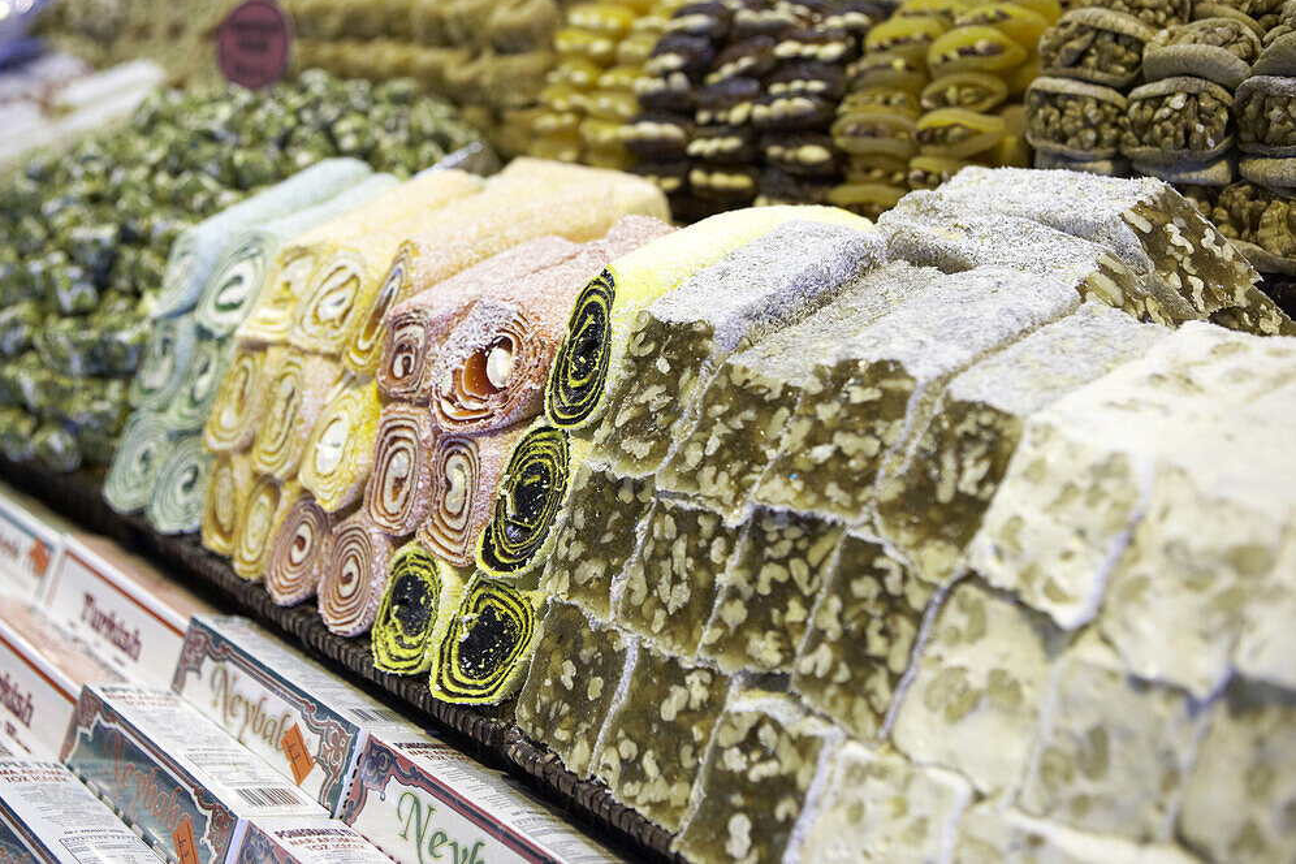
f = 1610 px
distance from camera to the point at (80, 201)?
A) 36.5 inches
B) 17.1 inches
A
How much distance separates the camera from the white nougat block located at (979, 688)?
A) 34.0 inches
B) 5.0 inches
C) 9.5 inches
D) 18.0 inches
D
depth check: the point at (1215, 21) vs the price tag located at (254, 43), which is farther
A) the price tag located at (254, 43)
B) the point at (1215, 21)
A
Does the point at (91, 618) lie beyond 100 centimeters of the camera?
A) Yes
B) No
B
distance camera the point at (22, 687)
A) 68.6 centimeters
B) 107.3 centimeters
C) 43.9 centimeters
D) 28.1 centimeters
A
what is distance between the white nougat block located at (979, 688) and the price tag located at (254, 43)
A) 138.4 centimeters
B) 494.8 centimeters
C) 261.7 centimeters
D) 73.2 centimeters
D
